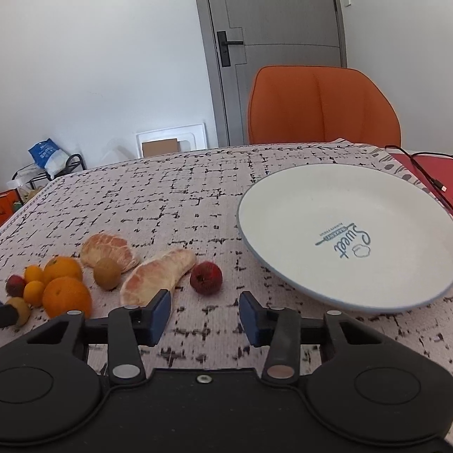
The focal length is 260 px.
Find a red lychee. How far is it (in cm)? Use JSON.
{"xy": [206, 277], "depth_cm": 18.6}
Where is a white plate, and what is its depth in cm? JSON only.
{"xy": [267, 219], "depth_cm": 22.6}
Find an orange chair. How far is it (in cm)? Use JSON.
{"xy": [323, 106], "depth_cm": 62.8}
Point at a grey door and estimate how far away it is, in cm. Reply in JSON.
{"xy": [267, 53], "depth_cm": 124.0}
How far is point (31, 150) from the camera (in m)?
1.477
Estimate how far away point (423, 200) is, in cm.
19.2
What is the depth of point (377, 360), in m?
0.052
